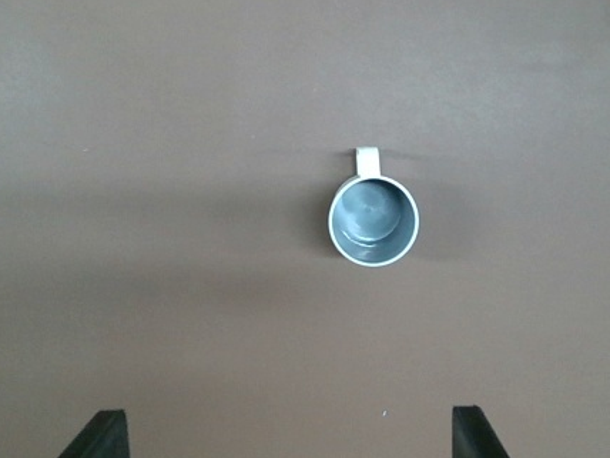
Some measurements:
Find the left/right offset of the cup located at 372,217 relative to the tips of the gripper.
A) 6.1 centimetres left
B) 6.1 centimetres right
B
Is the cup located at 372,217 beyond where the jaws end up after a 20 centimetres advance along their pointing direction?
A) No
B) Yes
B
